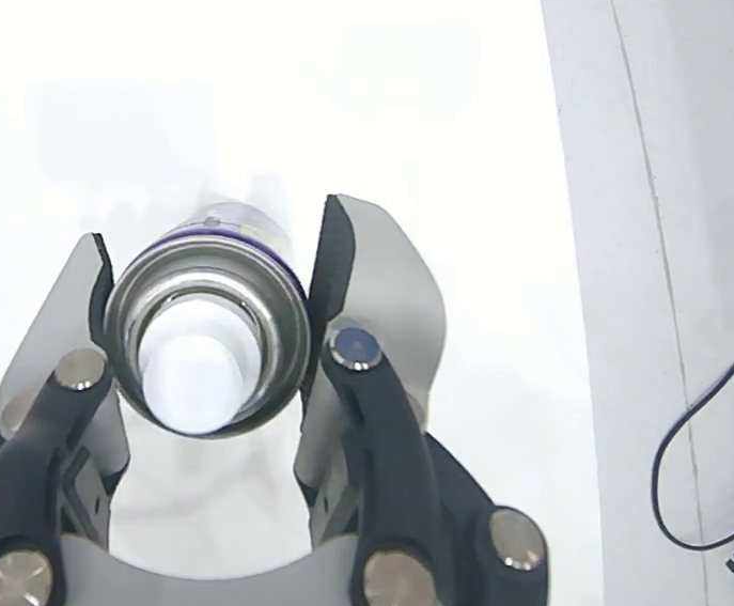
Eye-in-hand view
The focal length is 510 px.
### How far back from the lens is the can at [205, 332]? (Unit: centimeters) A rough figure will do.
9cm

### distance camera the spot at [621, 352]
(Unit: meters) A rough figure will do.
0.99m

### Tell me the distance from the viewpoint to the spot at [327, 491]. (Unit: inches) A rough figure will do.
4in

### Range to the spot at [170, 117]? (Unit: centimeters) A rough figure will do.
18cm

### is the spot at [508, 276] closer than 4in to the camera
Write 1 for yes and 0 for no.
0

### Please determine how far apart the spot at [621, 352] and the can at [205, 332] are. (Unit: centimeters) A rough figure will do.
100cm

